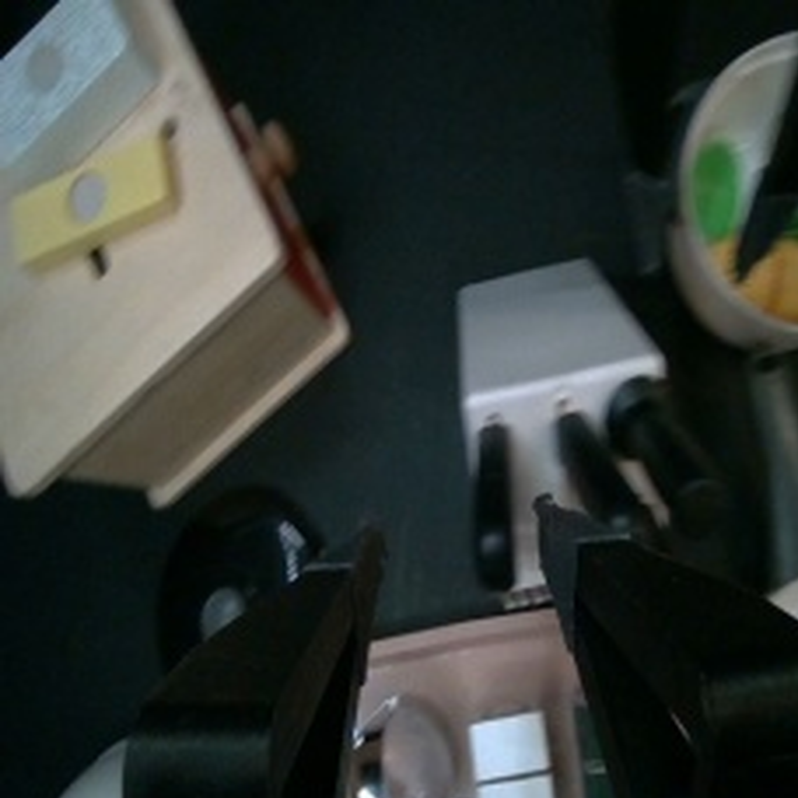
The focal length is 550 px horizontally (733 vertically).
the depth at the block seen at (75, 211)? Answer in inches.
It's 8.6 inches away.

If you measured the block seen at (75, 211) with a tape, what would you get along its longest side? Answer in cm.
around 6.8 centimeters

